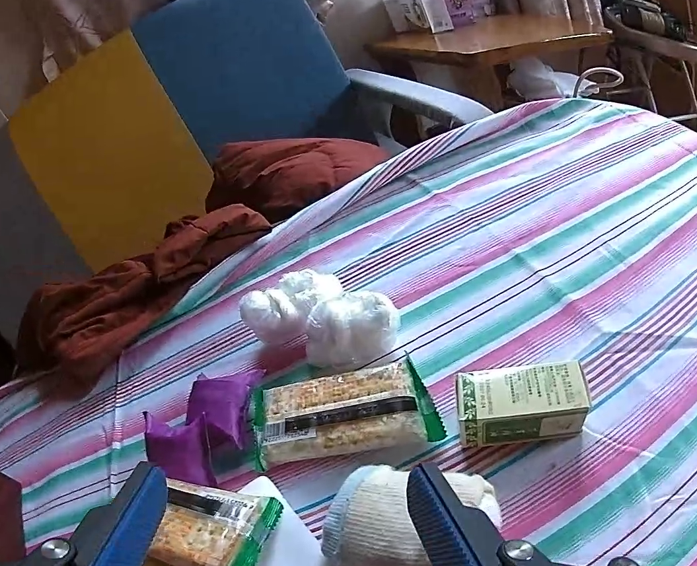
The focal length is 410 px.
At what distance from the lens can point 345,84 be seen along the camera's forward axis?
861 millimetres

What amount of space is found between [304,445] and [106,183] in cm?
83.0

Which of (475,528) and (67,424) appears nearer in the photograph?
(475,528)

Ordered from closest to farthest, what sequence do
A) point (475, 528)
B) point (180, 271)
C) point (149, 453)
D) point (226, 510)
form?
point (475, 528)
point (226, 510)
point (149, 453)
point (180, 271)

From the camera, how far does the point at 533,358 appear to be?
9.26 inches

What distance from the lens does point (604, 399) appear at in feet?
0.65

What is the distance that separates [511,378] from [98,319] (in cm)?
36.7

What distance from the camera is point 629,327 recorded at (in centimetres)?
22.6

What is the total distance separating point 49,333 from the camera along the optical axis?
34.1cm

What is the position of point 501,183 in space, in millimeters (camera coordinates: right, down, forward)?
(153, -102, 377)

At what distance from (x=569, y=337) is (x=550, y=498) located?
4.27 inches

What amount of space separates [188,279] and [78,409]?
6.84 inches

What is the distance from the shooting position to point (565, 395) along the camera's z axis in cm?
18.0

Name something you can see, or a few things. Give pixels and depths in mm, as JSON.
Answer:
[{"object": "cracker packet", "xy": [338, 417], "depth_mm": 223}, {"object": "ribbed knit cream sock", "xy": [384, 533], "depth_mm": 147}]

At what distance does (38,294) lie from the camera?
39.6cm

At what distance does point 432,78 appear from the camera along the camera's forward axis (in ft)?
3.21

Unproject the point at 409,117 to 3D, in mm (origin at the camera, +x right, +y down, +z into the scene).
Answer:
(206, -534, 1220)

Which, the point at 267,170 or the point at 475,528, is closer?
the point at 475,528
